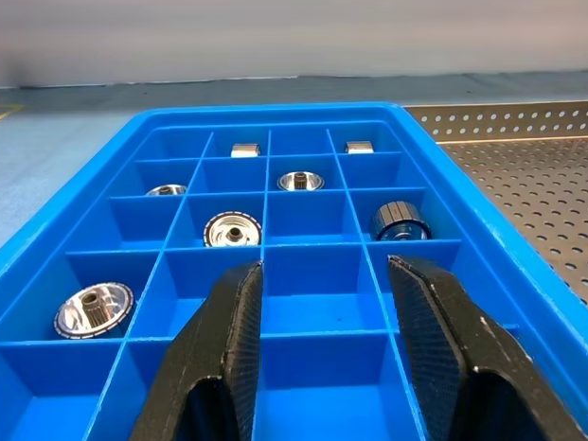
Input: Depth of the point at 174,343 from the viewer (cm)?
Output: 7.0
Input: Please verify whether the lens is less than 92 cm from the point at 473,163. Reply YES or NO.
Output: YES.
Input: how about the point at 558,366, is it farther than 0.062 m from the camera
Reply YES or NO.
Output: YES.
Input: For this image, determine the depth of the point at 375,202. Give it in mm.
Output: 248
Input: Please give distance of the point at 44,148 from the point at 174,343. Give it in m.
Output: 0.462
